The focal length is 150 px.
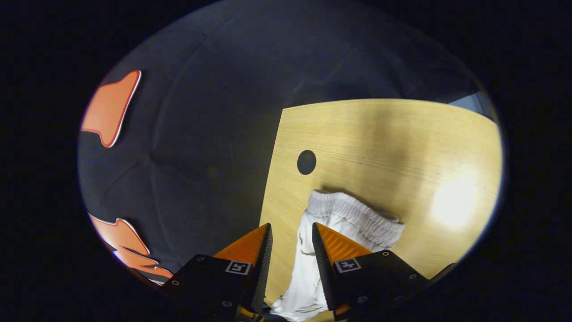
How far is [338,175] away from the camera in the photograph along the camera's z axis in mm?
238

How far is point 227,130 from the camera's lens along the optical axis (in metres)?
0.27

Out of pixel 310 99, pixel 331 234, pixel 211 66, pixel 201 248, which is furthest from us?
pixel 310 99

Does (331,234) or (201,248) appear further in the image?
(201,248)

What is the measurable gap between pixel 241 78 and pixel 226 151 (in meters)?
0.19

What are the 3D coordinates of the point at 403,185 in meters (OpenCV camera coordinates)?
(0.162, 0.034, 0.147)

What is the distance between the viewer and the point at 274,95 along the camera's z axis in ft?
1.08

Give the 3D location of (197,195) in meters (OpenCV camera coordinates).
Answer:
(-0.189, 0.073, 0.252)

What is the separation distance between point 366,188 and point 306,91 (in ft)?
1.17

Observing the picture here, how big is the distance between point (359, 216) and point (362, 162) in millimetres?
98

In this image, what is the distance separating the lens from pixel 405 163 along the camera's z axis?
149mm

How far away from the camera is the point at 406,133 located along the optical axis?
14.9 centimetres

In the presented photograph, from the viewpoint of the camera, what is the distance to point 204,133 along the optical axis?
0.768 ft

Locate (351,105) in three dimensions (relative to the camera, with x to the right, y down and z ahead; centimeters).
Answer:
(12.4, -12.8, 23.1)

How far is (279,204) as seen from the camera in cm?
35.7

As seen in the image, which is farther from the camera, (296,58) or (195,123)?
(296,58)

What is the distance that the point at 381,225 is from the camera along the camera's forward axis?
133 millimetres

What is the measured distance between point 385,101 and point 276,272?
560 mm

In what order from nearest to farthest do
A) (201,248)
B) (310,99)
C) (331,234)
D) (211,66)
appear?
(331,234) < (211,66) < (201,248) < (310,99)

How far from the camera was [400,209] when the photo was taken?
14.4 cm

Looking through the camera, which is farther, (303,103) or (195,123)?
(303,103)

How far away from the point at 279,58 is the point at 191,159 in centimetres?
34.8

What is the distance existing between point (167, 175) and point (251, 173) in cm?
20.6
